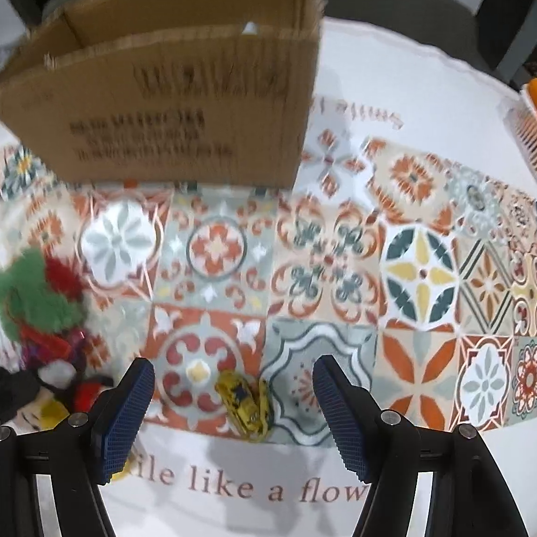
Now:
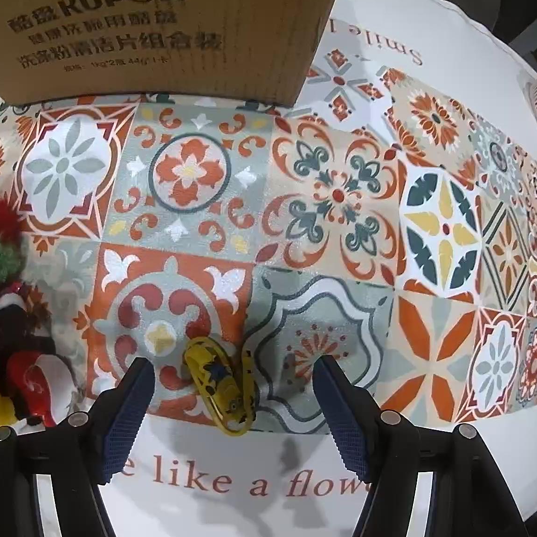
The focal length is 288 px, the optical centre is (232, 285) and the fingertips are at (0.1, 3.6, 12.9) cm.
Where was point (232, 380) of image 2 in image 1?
[251, 400]
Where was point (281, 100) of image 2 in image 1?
[282, 186]
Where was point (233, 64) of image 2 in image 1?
[242, 164]
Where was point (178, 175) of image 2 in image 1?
[208, 251]
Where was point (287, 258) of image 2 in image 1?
[291, 311]
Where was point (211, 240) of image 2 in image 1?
[235, 300]
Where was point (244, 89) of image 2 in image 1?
[253, 180]
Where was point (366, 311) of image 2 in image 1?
[355, 347]
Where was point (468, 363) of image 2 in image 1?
[454, 383]
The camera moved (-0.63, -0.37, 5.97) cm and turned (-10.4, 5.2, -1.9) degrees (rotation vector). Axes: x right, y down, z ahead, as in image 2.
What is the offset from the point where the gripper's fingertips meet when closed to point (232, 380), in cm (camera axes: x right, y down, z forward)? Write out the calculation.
Match in image 1: (251, 400)
Lens distortion: too large to triangulate
Depth ≈ 13.9 cm
Right of the camera ≈ 0.0 cm
Down from the camera ≈ 4.8 cm
From the fingertips = (right, down, depth) − fingertips = (0.0, 4.8, 13.9) − (0.1, 3.6, 12.9) = (-0.1, 1.2, 1.0) cm
Between the fingers? maybe
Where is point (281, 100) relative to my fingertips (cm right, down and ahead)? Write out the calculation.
Match in image 1: (282, 186)
Lens distortion: too large to triangulate
Depth ≈ 15.4 cm
Right of the camera ≈ 3.1 cm
Down from the camera ≈ -11.8 cm
From the fingertips = (right, down, depth) − fingertips = (3.1, -11.8, 15.4) − (0.1, 3.6, 12.9) = (3.0, -15.4, 2.5) cm
Between the fingers? no
